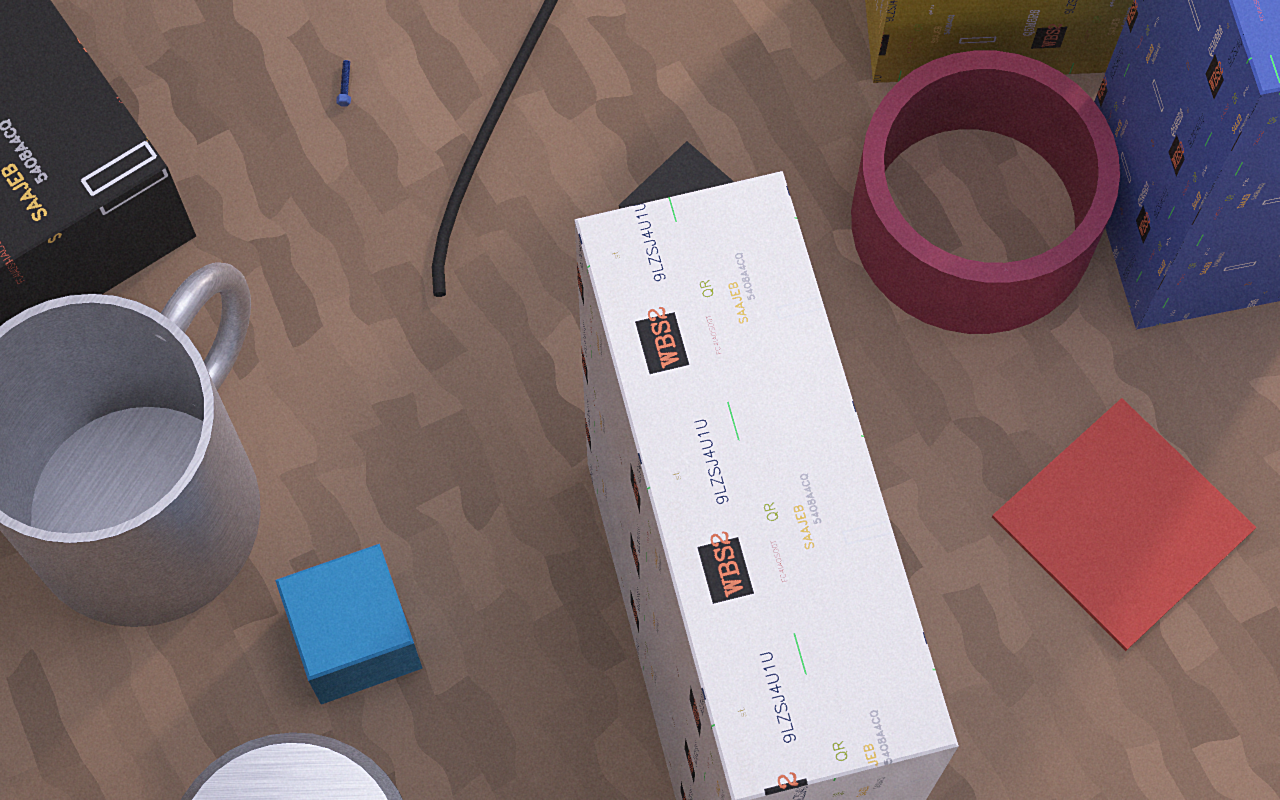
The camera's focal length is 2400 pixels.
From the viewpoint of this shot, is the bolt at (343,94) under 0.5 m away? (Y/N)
N.

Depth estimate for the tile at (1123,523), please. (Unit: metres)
0.850 m.

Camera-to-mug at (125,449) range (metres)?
0.857 m.

